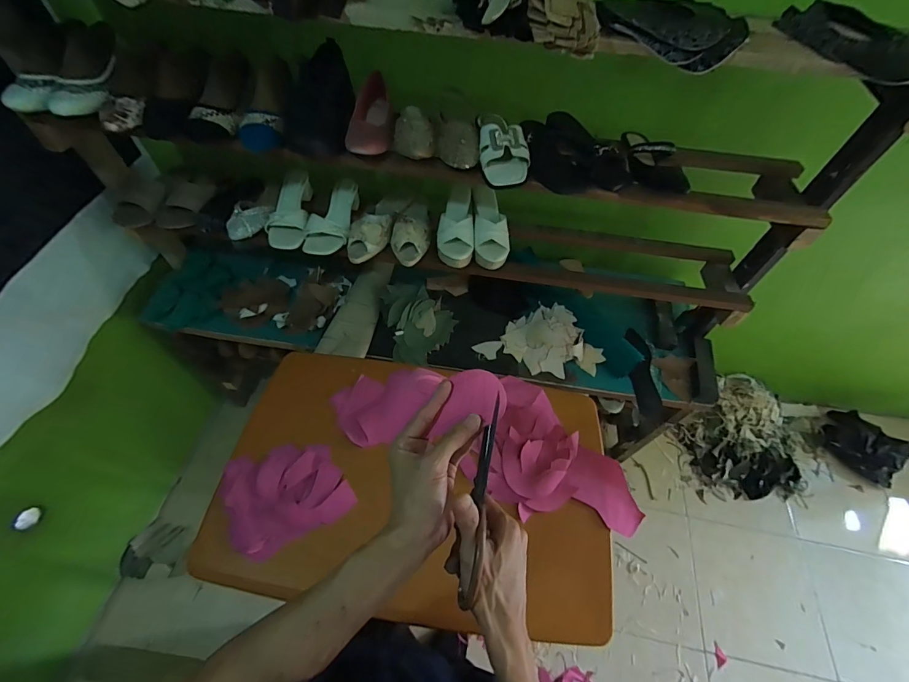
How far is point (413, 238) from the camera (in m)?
0.89
